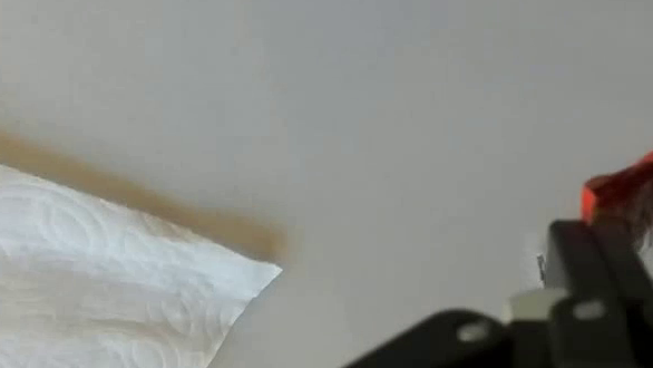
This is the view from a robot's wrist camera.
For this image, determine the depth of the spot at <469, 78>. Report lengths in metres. ~0.313 metres
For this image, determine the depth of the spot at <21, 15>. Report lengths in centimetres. ~27.5 centimetres
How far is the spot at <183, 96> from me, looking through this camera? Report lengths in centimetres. ~29.9 centimetres
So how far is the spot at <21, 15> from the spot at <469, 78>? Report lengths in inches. ~6.1 inches
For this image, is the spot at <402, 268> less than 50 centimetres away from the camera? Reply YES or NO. YES
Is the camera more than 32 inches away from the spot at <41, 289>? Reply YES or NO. NO
